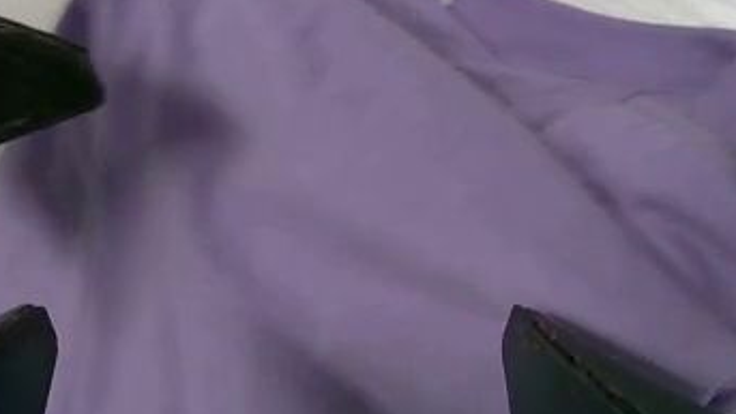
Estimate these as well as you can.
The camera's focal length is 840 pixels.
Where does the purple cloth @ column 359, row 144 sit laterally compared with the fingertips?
Right by 0.7 inches.
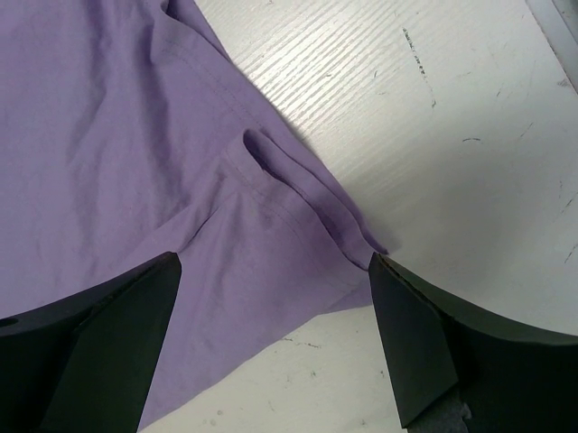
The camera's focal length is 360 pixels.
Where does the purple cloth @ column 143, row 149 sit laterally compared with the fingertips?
Left by 3.7 inches.
